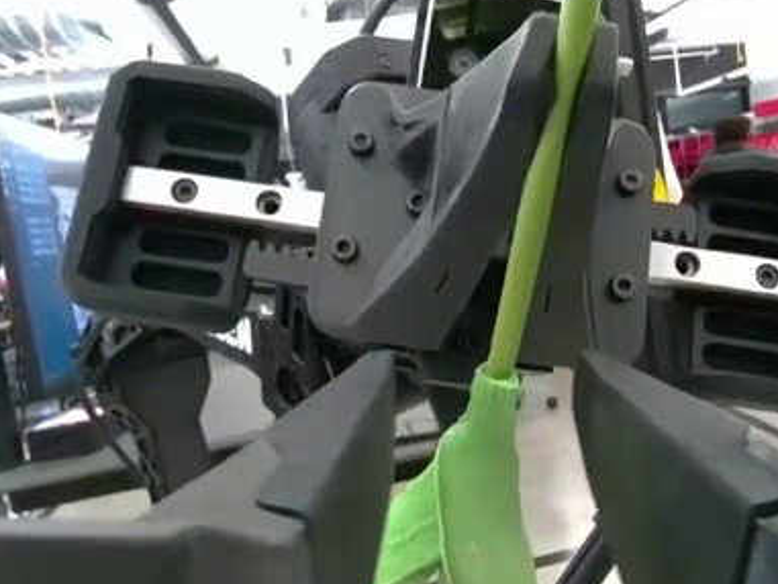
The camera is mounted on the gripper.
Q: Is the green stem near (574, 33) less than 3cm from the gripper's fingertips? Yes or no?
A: No
